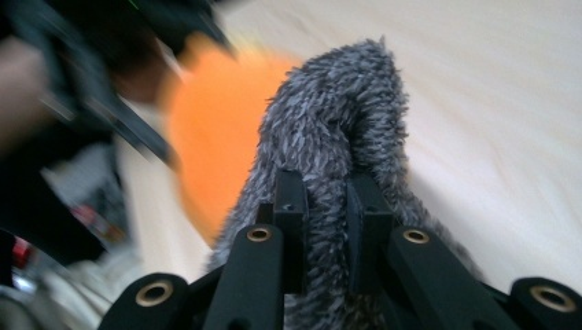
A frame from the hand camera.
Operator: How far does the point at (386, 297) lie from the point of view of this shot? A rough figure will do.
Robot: Its depth is about 7 centimeters.
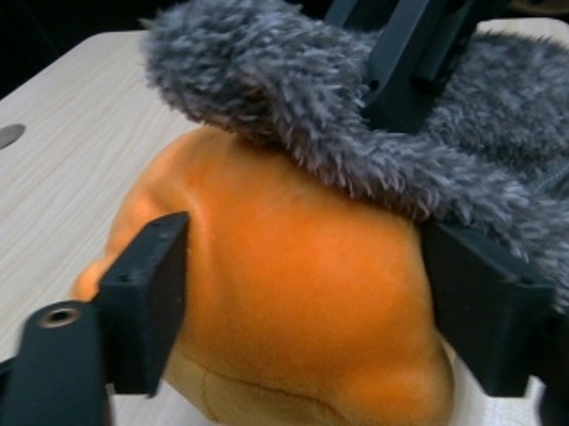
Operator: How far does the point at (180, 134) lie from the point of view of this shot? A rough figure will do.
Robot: Its depth is about 34 centimeters.
